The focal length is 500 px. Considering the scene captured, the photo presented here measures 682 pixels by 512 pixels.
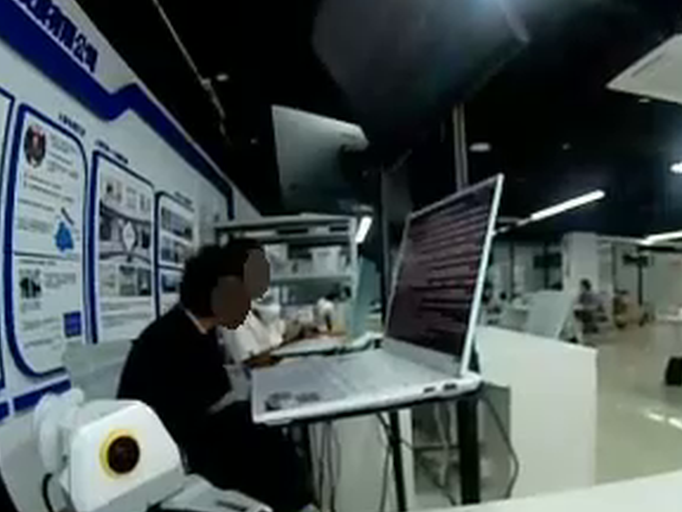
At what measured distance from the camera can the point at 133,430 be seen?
258mm

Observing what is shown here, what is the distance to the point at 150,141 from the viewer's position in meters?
3.292

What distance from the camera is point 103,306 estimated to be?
253.8 cm

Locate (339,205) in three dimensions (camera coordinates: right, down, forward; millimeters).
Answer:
(-7, -163, 1611)

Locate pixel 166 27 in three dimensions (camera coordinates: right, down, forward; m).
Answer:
(-1.204, -1.538, 2.949)

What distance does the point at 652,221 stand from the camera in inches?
184.43

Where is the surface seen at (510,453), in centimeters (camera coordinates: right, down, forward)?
(66.8, 78.6, 181.4)

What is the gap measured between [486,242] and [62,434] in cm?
47.0

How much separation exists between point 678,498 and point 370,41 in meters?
0.800

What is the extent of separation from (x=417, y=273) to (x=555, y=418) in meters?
1.409

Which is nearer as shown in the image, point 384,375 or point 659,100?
point 384,375

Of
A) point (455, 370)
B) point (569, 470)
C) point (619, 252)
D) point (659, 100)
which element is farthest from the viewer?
point (619, 252)

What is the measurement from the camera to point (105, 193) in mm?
2629

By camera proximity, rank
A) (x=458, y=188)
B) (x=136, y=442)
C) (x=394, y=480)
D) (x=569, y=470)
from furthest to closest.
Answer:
(x=569, y=470), (x=394, y=480), (x=458, y=188), (x=136, y=442)

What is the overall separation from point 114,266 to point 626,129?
443.0 centimetres

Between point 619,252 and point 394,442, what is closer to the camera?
point 394,442

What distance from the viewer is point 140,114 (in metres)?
3.095

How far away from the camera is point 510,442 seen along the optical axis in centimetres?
182.6

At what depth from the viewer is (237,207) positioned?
19.104 ft

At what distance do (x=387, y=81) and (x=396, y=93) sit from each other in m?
0.029

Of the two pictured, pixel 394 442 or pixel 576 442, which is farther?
pixel 576 442

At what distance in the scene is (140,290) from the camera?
309.3 centimetres

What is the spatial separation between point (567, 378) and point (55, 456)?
6.380ft
